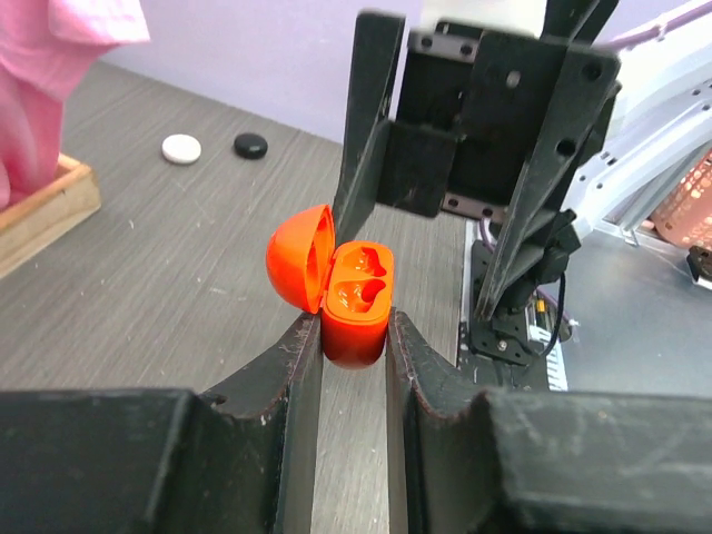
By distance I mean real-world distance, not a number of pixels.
How far is the point at (571, 379) away from the point at (553, 263)? 14.7 centimetres
How long would a straight line from the point at (77, 25) to the point at (446, 77) be? 22.9 centimetres
What's the camera's distance to the point at (77, 25)? 26.6 centimetres
Depth estimate for the point at (571, 379), please. 49.1 centimetres
